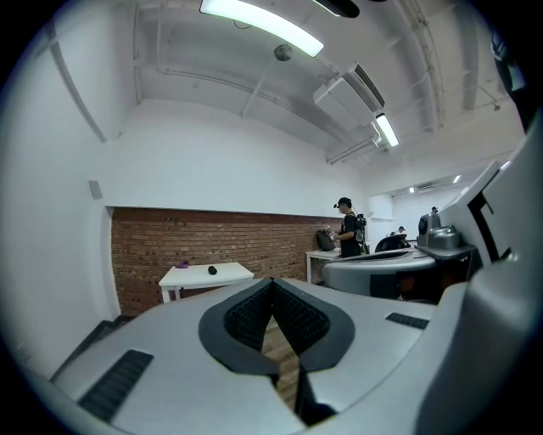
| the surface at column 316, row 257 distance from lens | 2.3 m |
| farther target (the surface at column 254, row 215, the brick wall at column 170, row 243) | the surface at column 254, row 215 |
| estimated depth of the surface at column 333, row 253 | 2.1 m |
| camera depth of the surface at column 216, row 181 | 1.5 m |
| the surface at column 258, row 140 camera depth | 2.0 m |
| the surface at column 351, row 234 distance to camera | 1.7 m |
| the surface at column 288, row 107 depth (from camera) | 1.8 m |
